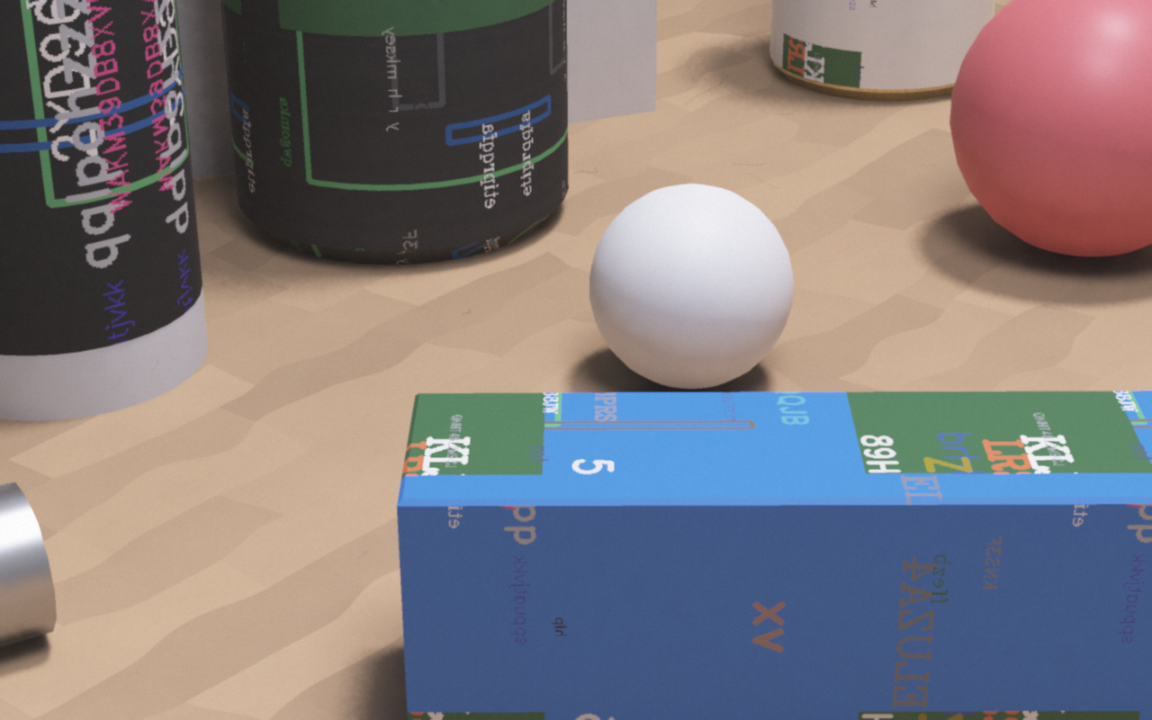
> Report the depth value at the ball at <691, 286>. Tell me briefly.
The ball at <691, 286> sits 419 mm from the camera.
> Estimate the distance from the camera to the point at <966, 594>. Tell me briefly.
The depth at the point at <966, 594> is 314 mm.
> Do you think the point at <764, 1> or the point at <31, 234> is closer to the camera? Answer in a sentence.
Depth-wise, of the point at <764, 1> and the point at <31, 234>, the nearer is the point at <31, 234>.
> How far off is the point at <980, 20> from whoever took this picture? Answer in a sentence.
In this image, the depth of the point at <980, 20> is roughly 608 mm.
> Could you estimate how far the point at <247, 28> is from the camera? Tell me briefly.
The depth of the point at <247, 28> is 490 mm.
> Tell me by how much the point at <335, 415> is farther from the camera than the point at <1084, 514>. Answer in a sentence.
Compared with the point at <1084, 514>, the point at <335, 415> is farther from the lens by 128 mm.
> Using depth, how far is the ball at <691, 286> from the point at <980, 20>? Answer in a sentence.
A string stretched from the ball at <691, 286> to the point at <980, 20> would measure 227 mm.
